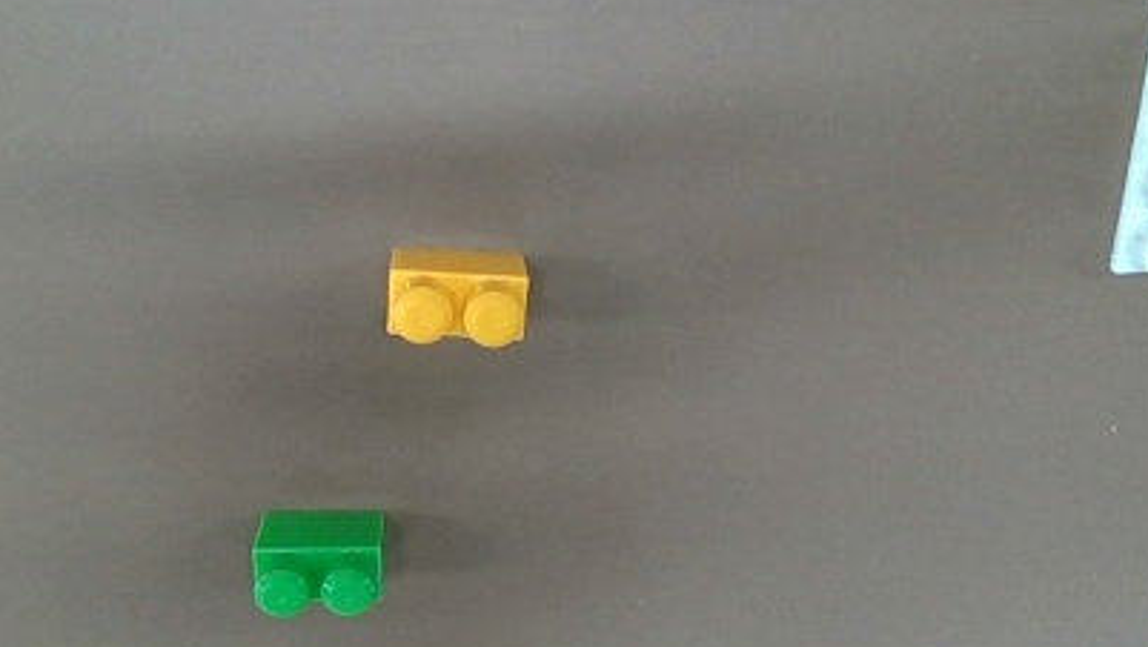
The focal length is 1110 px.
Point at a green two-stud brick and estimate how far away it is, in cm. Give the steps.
Position in the image: (322, 562)
Edge pixels: (253, 563), (385, 563)
Apparent size = 385 - 253 = 132 px
True size ≈ 6.4 cm
Distance from the camera = focal length × true size / apparent size = 1110 × 6.4 / 132 = 53.8 cm
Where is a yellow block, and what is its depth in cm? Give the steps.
Position in the image: (459, 296)
Edge pixels: (387, 294), (527, 300)
Apparent size = √((527 - 387)² + (300 - 294)²) = 140 px
True size ≈ 6.2 cm
Distance from the camera = focal length × true size / apparent size = 1110 × 6.2 / 140 = 49.2 cm
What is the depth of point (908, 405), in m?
0.574
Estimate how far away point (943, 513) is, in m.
0.598
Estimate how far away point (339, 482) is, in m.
0.571
